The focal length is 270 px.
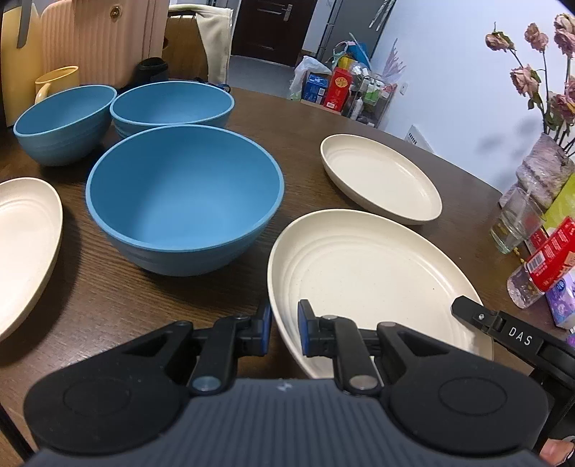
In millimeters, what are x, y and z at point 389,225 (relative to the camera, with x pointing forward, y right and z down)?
(244, 98, -13)

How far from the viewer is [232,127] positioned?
39.4 cm

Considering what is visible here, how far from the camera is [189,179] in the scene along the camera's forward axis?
0.246 m

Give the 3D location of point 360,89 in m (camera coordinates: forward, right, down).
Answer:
(1.652, 0.530, -1.074)

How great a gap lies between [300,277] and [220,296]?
0.217 feet

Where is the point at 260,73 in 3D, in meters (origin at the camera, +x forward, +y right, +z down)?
(3.330, -0.375, -2.387)

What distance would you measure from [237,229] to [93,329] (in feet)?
0.488

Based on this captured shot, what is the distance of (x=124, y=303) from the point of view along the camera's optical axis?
17.8 centimetres

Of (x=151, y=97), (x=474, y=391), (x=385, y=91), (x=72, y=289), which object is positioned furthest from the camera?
(x=385, y=91)

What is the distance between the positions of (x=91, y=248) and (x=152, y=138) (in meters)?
0.116

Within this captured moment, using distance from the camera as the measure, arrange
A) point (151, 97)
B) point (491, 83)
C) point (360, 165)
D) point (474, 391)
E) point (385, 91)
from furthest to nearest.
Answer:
point (385, 91) > point (491, 83) > point (360, 165) > point (151, 97) > point (474, 391)

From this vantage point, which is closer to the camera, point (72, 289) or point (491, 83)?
point (72, 289)

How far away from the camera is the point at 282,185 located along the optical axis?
196 mm

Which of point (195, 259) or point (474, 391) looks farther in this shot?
point (195, 259)

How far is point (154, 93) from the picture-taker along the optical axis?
11.63 inches

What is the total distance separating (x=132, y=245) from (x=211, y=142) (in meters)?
0.142

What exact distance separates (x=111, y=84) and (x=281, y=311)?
1.796ft

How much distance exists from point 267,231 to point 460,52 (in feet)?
4.696

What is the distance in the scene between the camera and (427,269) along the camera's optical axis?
23.4 cm

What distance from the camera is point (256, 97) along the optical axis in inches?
20.07

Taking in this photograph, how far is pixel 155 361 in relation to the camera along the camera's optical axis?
2.51 inches

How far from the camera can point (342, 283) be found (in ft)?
0.675

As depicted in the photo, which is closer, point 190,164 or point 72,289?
point 72,289
